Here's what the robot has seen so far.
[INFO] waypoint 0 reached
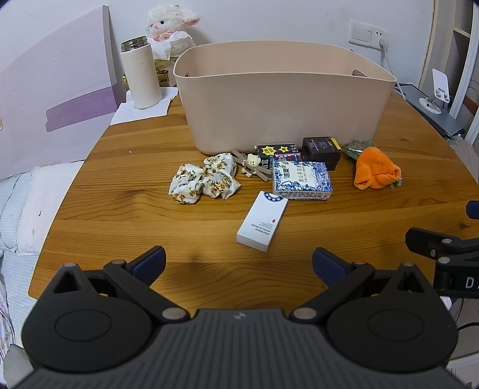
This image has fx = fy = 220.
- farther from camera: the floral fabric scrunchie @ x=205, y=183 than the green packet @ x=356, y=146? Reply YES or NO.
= NO
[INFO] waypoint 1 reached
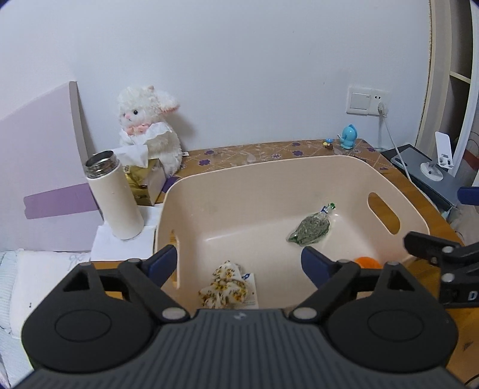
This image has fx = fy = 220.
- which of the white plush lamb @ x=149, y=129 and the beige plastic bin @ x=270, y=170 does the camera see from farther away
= white plush lamb
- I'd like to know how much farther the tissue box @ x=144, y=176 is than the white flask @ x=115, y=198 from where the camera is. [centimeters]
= 10.6
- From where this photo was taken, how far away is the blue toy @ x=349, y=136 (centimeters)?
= 58.0
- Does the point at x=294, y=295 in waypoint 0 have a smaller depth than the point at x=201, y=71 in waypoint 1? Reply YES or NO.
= YES
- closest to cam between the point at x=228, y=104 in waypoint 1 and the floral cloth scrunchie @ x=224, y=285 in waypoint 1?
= floral cloth scrunchie @ x=224, y=285 in waypoint 1
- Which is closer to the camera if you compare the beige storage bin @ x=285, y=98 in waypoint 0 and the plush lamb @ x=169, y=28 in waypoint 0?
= beige storage bin
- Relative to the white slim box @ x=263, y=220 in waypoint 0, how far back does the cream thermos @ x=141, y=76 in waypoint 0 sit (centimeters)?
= 15.8
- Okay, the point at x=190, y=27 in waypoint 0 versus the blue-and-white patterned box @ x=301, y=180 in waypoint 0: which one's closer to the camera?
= blue-and-white patterned box @ x=301, y=180 in waypoint 0
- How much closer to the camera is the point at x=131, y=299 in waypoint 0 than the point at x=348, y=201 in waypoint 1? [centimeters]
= 28.5
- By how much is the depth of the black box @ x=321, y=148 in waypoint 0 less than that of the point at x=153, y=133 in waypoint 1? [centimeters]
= 20.2
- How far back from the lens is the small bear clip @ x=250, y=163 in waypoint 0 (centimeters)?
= 26.3
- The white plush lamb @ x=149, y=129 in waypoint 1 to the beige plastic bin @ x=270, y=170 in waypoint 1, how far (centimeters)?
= 30.5
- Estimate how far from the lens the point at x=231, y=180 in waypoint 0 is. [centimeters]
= 24.5
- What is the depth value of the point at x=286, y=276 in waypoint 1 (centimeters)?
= 29.8
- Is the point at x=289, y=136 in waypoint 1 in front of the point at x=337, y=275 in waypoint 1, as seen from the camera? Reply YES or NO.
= NO
